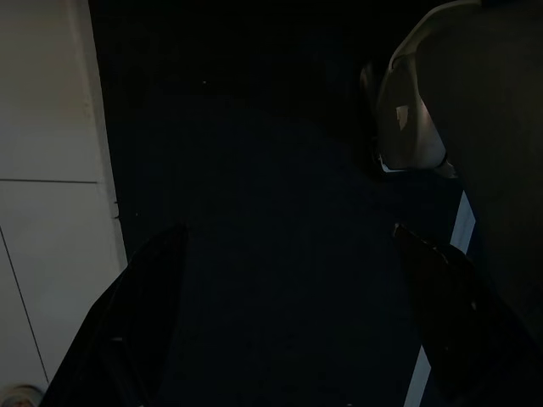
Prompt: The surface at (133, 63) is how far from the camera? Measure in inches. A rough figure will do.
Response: Approximately 20 in.

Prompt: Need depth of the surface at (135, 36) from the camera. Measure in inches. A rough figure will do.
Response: About 19 in.

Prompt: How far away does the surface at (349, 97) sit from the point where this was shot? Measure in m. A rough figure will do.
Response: The surface at (349, 97) sits about 0.51 m away.

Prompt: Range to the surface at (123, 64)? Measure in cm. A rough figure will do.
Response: Somewhere near 50 cm.

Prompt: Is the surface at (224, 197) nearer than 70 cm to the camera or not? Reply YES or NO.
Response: YES.

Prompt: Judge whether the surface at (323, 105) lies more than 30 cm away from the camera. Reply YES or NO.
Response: YES.

